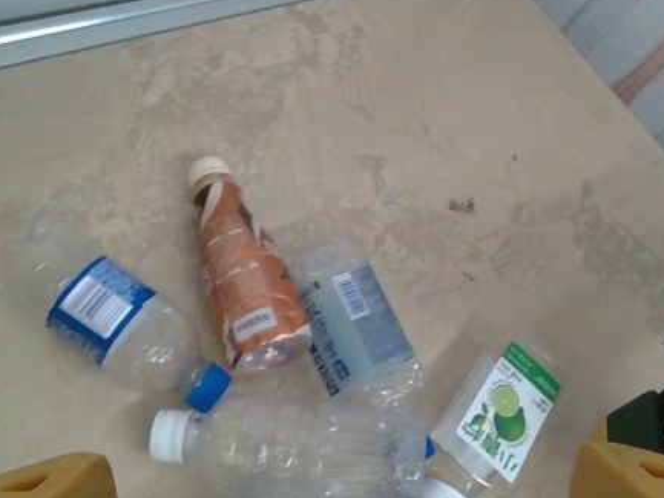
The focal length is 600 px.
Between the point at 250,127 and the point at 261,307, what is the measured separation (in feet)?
0.661

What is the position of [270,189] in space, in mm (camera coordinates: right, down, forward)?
(-50, -49, 495)

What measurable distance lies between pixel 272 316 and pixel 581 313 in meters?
0.318

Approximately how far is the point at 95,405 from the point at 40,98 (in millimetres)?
246

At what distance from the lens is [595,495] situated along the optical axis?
8.6cm

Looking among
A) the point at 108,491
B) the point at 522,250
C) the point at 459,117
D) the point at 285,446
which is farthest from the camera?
the point at 459,117

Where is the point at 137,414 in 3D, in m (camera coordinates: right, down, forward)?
(-0.124, 0.106, 0.380)

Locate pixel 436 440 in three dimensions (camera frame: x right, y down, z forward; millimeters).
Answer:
(73, 134, 415)

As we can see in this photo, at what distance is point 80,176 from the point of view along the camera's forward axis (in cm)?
44.4

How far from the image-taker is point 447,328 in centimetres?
49.0

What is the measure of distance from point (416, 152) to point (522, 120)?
0.153 metres

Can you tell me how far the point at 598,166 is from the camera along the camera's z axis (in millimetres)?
653

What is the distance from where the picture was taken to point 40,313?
1.182 feet

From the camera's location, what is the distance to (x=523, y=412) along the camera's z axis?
0.428m

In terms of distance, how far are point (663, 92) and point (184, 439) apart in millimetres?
715

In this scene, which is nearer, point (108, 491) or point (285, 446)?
point (108, 491)

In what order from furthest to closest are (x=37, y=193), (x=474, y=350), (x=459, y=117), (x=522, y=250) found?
(x=459, y=117) → (x=522, y=250) → (x=474, y=350) → (x=37, y=193)

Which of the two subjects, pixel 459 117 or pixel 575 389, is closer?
pixel 575 389

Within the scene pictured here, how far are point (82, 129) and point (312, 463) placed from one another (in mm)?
308

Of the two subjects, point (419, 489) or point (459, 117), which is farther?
point (459, 117)

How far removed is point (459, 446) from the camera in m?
0.402

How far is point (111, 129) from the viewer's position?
1.549 ft

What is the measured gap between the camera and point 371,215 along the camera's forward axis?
518mm
